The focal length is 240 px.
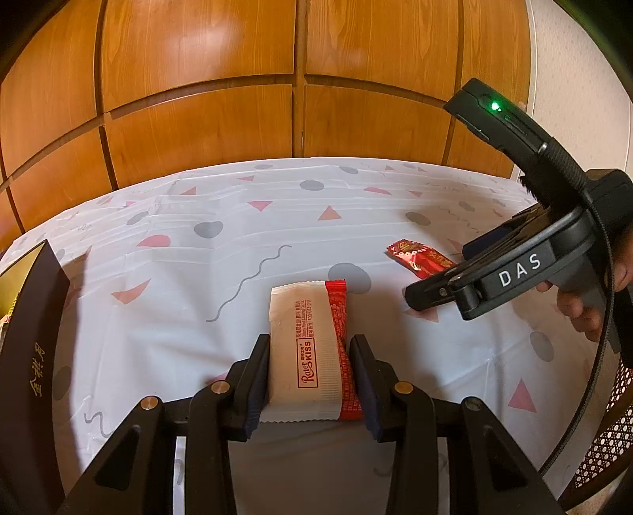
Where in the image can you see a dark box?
[28,356]

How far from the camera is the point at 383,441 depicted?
0.203ft

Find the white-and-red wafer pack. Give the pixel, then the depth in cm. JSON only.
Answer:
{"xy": [309, 352], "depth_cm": 10.5}

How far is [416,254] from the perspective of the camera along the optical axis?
0.176m

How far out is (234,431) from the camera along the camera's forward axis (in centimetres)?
6.1

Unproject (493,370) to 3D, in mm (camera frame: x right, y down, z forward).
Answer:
(114, 59, 113)

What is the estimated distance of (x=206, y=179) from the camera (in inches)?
12.39

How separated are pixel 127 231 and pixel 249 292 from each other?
184 millimetres

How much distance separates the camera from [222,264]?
0.585 feet

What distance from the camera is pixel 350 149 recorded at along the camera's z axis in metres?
0.452

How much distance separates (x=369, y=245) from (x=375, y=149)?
36.8 cm

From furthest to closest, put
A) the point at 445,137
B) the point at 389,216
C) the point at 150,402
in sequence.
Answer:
the point at 445,137 > the point at 389,216 > the point at 150,402

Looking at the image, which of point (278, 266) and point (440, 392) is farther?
point (278, 266)

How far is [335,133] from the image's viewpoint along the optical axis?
0.422 metres

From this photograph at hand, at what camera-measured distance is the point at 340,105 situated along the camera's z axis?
1.259 feet

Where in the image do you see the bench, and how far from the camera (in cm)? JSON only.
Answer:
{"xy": [237, 246], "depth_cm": 19.6}

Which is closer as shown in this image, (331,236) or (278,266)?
(278,266)

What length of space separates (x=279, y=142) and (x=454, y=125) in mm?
441

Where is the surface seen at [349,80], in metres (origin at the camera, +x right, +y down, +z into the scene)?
(0.073, -0.376, 0.351)

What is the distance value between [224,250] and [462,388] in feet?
0.645
